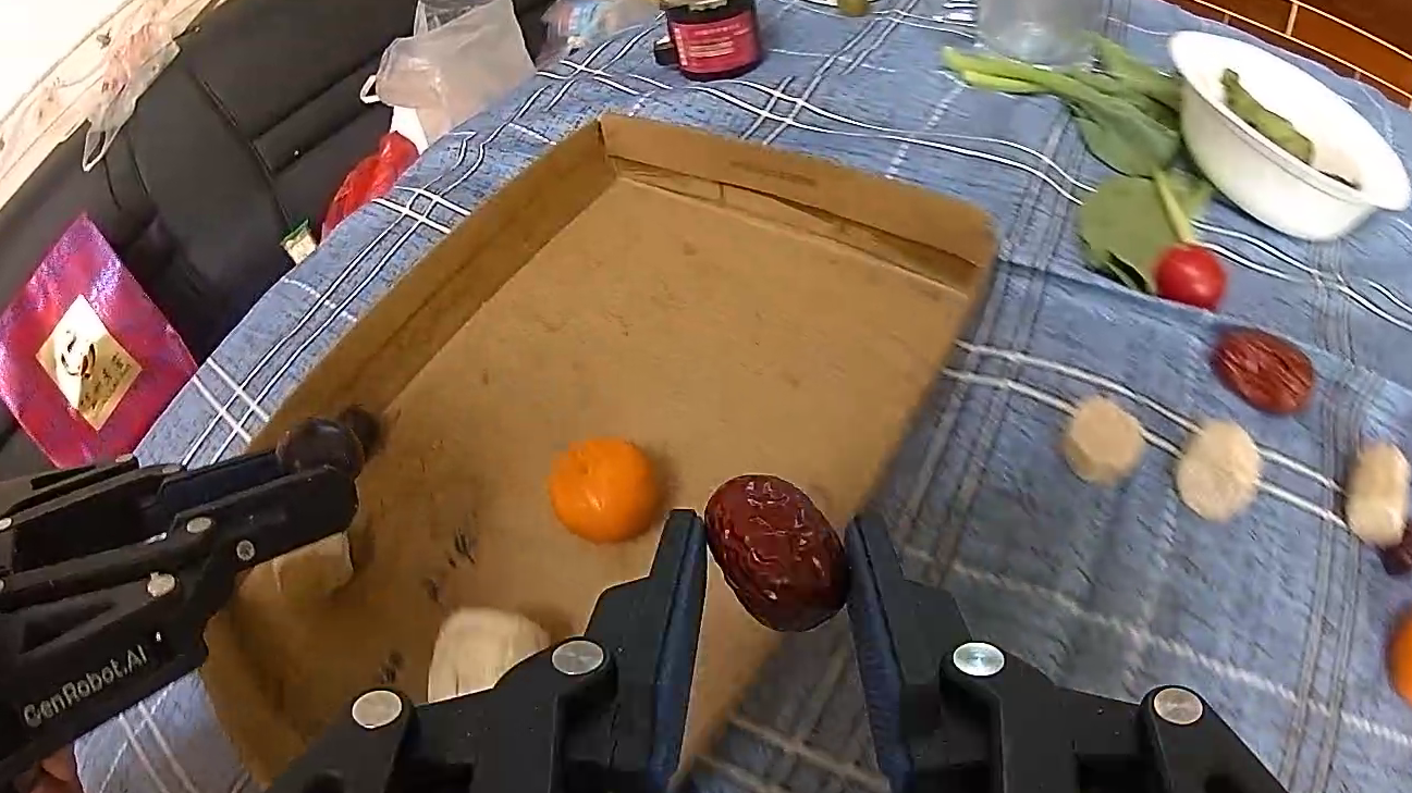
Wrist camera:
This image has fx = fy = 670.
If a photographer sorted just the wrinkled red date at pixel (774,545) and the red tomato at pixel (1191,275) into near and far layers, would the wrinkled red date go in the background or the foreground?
the foreground

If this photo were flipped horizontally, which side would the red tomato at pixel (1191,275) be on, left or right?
left

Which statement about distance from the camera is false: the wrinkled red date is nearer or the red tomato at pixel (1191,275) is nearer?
the red tomato is nearer

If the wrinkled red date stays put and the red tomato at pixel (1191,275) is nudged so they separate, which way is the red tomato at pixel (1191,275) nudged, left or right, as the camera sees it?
right

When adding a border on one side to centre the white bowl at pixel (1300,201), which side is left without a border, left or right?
left

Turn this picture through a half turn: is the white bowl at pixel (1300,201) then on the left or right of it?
left

